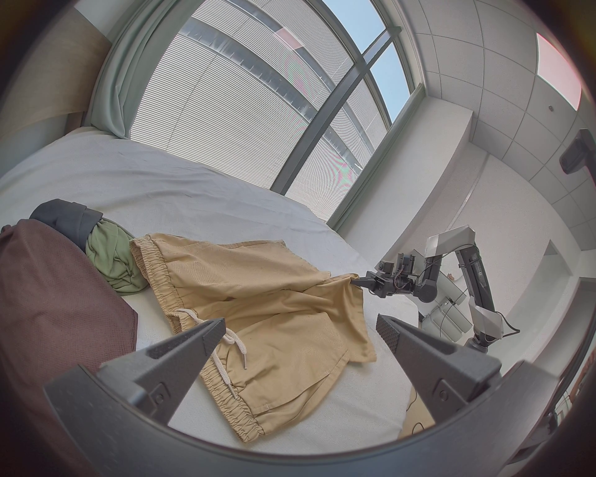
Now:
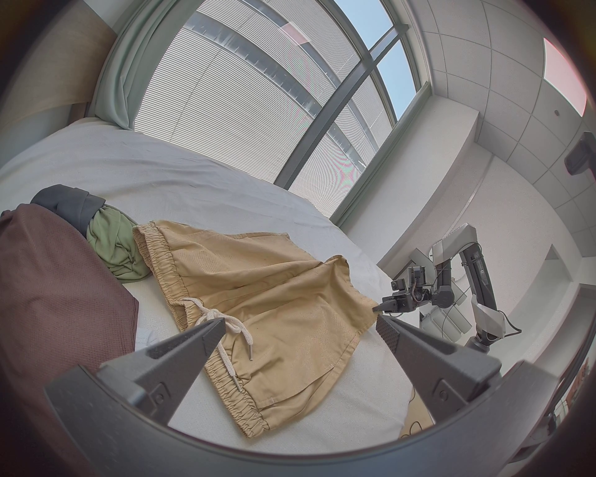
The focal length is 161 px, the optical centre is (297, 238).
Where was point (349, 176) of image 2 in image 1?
[346, 179]
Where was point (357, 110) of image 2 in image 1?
[352, 112]
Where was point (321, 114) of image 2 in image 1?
[316, 117]
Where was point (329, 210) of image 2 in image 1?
[327, 213]
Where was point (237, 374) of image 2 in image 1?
[232, 382]
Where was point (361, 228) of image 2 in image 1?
[359, 231]
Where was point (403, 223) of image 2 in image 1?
[401, 225]
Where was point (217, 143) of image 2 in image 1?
[213, 150]
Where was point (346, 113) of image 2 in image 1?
[342, 116]
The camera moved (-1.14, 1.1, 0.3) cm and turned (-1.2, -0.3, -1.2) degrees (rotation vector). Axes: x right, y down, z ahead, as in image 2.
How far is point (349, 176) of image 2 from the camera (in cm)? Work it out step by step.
Match in image 1: (346, 179)
Lens distortion: small
Corrected for the turn = (346, 179) rotated by (1.2, 0.3, 1.2) degrees = (349, 176)
Disparity in x = 349 - 349 = 0 px, too small to triangulate
Depth ≈ 191.7 cm
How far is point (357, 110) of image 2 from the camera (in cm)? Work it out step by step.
Match in image 1: (352, 112)
Lens distortion: too large to triangulate
Depth ≈ 133.0 cm
